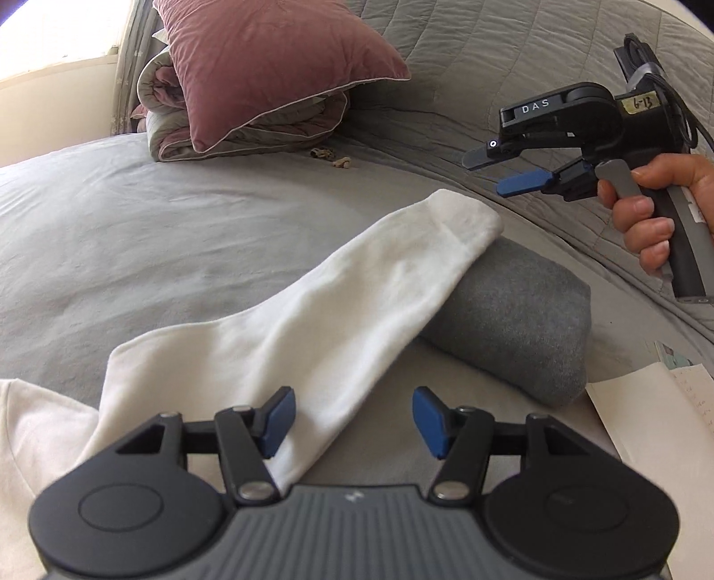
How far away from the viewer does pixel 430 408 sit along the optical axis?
0.364ft

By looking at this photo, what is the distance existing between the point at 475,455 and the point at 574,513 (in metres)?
0.030

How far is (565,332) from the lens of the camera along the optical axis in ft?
0.642

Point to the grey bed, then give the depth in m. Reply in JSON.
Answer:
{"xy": [111, 232], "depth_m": 0.276}

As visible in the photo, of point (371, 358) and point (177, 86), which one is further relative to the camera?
point (177, 86)

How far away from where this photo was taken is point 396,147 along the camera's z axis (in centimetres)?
69.9

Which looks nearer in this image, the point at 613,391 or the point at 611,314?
the point at 613,391

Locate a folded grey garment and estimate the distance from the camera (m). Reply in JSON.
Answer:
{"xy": [517, 312], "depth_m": 0.204}

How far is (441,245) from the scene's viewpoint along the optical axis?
22.3cm

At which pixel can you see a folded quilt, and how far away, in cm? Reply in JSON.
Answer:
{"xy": [250, 133], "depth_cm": 63.1}

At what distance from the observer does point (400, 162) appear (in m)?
0.674

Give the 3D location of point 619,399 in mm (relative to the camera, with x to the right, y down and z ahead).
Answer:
(208, 67, 195)

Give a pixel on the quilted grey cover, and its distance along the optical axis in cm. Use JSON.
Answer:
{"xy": [512, 58], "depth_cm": 47.0}

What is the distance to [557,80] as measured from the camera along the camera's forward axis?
1.386ft

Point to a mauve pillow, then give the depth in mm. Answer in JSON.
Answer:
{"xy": [272, 67], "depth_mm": 421}

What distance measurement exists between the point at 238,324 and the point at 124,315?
9.2 centimetres

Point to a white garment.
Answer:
[285, 325]

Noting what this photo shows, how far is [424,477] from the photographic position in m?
0.145

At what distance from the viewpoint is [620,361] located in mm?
254

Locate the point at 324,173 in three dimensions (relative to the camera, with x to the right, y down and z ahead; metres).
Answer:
(-0.054, -0.252, 0.557)

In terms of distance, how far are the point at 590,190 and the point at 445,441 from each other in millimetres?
256

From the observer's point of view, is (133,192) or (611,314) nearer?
(611,314)

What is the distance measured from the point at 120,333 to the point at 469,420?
204 millimetres
